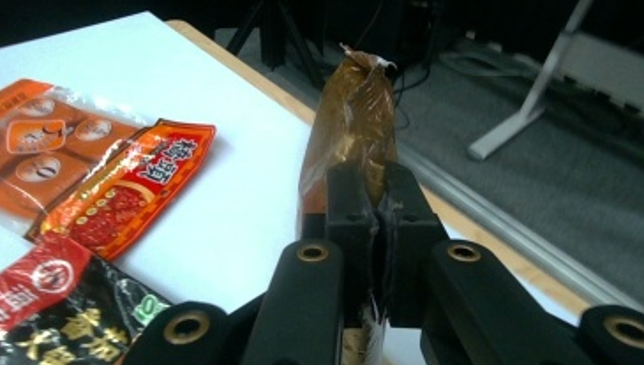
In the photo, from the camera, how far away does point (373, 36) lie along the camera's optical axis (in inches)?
60.80

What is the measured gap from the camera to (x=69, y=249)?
30.4cm

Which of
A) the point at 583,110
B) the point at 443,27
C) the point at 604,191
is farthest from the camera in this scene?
the point at 583,110

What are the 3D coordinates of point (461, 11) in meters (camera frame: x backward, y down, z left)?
(-1.707, -0.776, -0.632)

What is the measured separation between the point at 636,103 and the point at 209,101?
144.9 cm

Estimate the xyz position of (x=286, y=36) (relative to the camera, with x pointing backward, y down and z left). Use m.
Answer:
(-1.645, -0.633, 0.151)

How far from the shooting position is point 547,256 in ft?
3.669

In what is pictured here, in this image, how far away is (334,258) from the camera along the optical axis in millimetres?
72

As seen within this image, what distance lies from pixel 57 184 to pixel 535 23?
2.059 metres

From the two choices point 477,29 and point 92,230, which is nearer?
point 92,230

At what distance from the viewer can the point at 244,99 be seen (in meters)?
0.504

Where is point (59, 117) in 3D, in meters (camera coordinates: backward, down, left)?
(-0.424, -0.072, 0.290)

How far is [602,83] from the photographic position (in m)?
1.317

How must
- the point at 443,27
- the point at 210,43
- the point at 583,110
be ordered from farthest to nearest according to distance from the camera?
the point at 583,110 > the point at 443,27 > the point at 210,43

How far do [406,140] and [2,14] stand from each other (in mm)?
1290

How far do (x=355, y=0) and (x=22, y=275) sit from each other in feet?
4.621

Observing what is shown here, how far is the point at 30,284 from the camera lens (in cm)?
29.0

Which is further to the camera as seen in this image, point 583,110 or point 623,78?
point 583,110

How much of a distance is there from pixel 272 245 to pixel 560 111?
68.78 inches

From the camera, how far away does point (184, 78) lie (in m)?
0.529

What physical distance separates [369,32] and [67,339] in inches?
58.92

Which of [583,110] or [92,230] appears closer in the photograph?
[92,230]

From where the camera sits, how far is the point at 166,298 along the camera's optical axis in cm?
28.4
